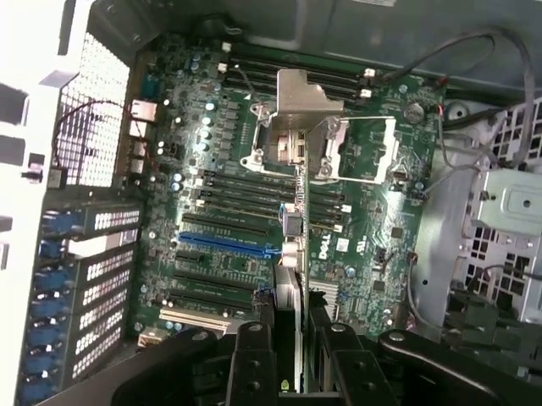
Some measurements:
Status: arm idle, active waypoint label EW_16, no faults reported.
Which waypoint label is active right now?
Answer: The active waypoint label is EW_16.
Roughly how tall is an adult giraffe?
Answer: About 4.5 to 5.5 metres
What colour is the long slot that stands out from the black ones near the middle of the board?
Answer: The long slot that stands out is blue.
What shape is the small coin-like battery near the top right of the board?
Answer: Round, like a disc
Does the motherboard at pixel (221, 223) sit beyond the 0.2 metres mark from the camera? Yes or no?
Answer: Yes
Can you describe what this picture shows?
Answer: It shows a gripper holding a part upright over a green Dell circuit board inside an open metal computer case.
